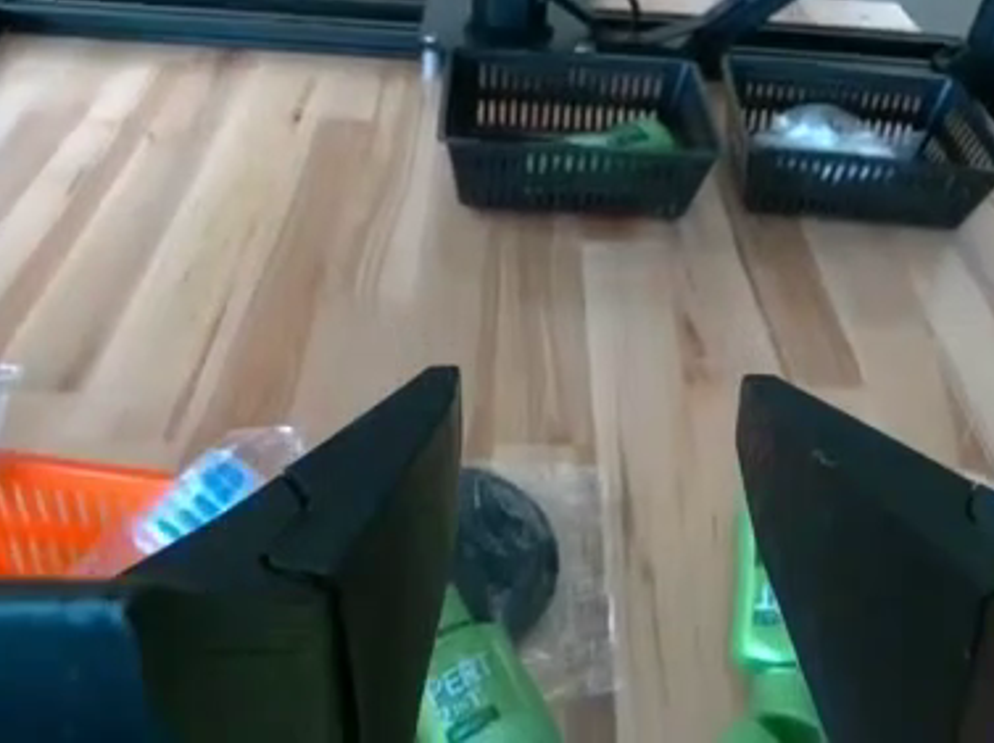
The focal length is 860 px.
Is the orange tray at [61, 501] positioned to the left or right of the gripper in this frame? The side of the gripper that the orange tray at [61, 501] is on is the left.
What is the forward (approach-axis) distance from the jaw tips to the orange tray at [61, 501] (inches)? Only counting the approach direction, the orange tray at [61, 501] is forward of the fingertip plane by 5.5 inches.
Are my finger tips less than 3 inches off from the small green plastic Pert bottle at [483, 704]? no
